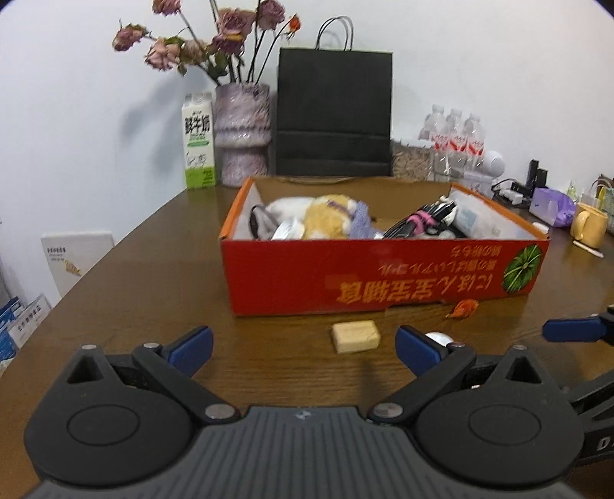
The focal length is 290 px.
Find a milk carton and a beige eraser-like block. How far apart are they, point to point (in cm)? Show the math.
Milk carton: pixel (199, 141), depth ≈ 59.1 cm
Beige eraser-like block: pixel (355, 337), depth ≈ 19.7 cm
Gap across the image ≈ 42.6 cm
Depth gap = 59.1 - 19.7 = 39.4 cm
Distance = √(gap across the image² + depth gap²) = √(42.6² + 39.4²) = 58.0 cm
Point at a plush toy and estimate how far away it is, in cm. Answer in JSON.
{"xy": [326, 218], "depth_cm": 29.6}
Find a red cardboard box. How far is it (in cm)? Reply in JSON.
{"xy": [384, 275], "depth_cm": 21.6}
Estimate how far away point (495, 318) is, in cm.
22.4
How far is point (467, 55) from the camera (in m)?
0.56
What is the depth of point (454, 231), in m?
0.31
